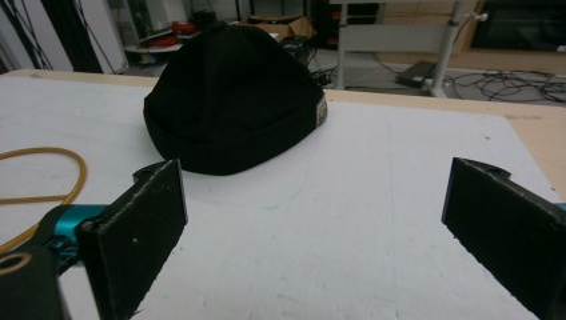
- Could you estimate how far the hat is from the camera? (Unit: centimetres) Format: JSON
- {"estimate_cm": 26.8}
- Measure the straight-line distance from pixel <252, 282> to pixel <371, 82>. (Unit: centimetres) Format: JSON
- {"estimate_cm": 222.5}
